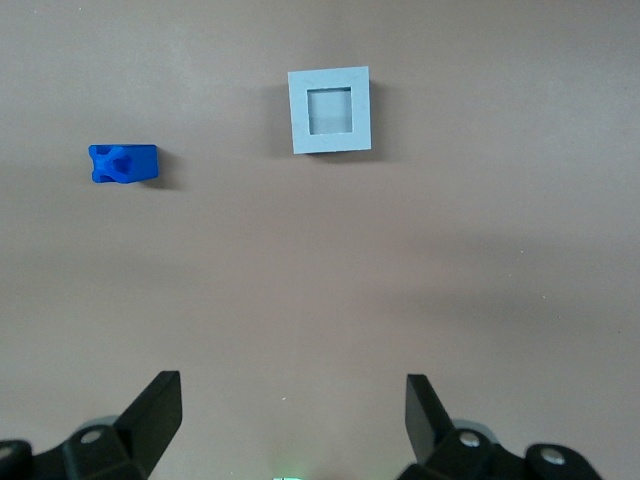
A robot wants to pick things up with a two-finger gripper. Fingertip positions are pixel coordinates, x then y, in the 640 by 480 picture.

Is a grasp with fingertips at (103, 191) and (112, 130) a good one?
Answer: Yes

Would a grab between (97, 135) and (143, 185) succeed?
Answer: Yes

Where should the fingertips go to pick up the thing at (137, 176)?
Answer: [[119, 136], [125, 190]]

